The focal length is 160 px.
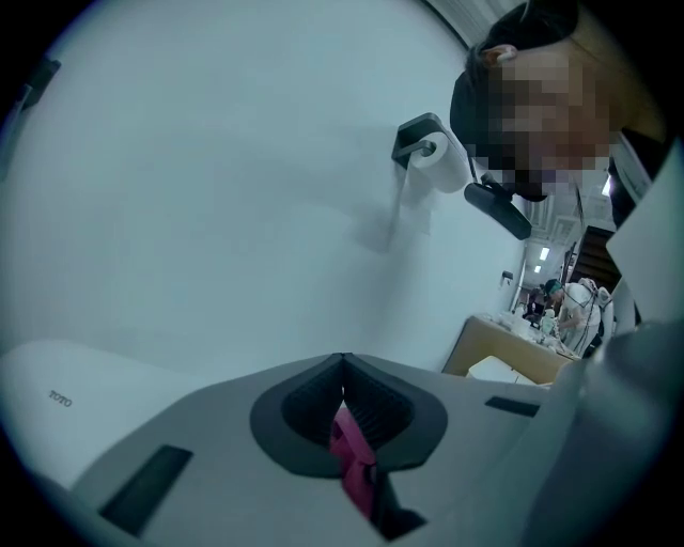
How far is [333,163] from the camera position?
252 millimetres

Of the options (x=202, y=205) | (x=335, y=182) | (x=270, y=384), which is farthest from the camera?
(x=335, y=182)

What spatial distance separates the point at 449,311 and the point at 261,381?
758mm

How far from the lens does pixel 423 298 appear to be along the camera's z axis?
1.555 ft

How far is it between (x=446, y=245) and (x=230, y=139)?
1.992ft

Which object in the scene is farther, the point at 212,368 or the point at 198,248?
the point at 212,368

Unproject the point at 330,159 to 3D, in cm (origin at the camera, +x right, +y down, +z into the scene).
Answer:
(-1.5, -19.9, 24.8)

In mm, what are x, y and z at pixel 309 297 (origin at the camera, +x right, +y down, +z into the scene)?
(-54, 43, 288)

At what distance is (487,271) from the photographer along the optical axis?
82.5cm

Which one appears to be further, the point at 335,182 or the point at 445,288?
the point at 445,288

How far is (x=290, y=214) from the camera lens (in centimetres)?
24.1

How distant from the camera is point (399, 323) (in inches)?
17.29

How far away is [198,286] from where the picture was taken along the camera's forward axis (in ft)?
0.646

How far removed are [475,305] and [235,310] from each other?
1161 millimetres

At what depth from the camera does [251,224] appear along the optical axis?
0.714 ft

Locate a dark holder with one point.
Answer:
[420, 123]

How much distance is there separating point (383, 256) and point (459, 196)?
42.5 cm

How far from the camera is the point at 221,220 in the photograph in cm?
19.6
